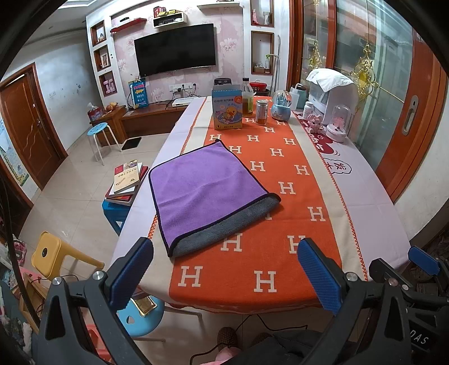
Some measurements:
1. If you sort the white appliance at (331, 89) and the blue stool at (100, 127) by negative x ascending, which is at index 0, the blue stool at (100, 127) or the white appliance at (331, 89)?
The white appliance
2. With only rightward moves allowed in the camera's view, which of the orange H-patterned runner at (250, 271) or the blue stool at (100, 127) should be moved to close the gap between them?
The blue stool
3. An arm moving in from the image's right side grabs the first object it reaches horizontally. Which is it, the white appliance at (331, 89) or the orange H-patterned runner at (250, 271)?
The white appliance
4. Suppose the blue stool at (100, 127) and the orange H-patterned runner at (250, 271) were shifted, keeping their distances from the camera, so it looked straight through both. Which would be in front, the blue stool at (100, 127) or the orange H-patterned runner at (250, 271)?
The orange H-patterned runner
